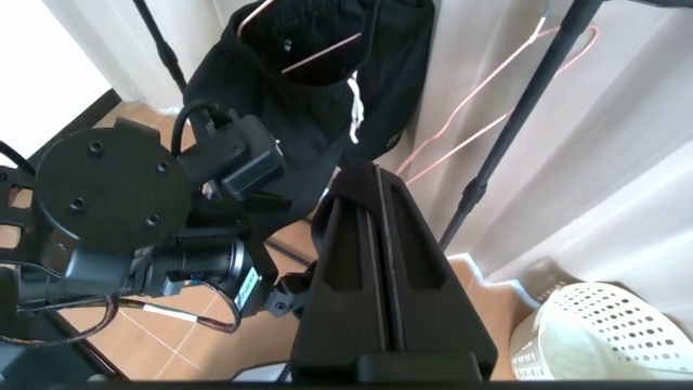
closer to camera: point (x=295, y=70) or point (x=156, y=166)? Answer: Point (x=156, y=166)
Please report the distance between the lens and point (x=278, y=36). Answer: 21.2 inches
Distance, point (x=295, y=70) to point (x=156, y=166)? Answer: 16.8 inches
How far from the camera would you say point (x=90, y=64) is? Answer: 71.6 inches
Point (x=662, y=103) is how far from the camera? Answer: 22.7 inches
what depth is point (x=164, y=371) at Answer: 47.0 inches
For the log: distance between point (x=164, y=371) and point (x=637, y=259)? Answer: 57.1 inches
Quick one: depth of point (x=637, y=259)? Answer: 34.2 inches
